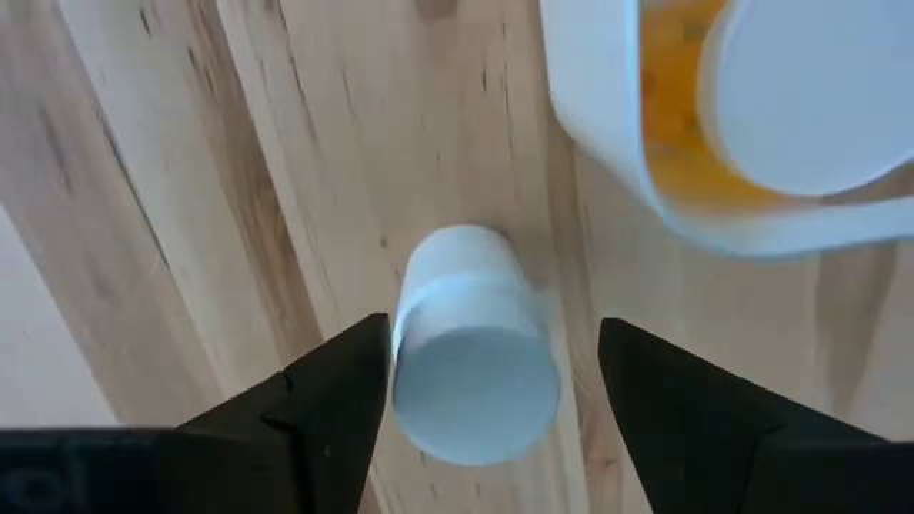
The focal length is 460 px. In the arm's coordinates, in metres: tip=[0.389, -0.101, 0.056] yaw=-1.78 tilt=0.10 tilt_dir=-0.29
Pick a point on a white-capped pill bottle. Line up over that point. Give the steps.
White-capped pill bottle: pixel (471, 350)
Spot straight below the gripper: (503, 341)
Gap right in the image ≈ -0.007 m
Gap up in the image ≈ 0.006 m
Image right, in the arm's axes = (cos(yaw), sin(yaw)) = (cos(-1.78), sin(-1.78)) = (-0.208, -0.978)
Image up, in the arm's axes = (-sin(yaw), cos(yaw)) = (0.978, -0.208)
Move = gap right × image right + gap up × image up = -0.007 × (-0.208, -0.978) + 0.006 × (0.978, -0.208) = (0.007, 0.006) m
Goal = tip + move = (0.389, -0.101) + (0.007, 0.006) = (0.396, -0.095) m
Length of the move = √(0.007² + 0.006²) = 0.009 m
Lined up before the move (within 0.02 m)? 0.009 < 0.02, so yes
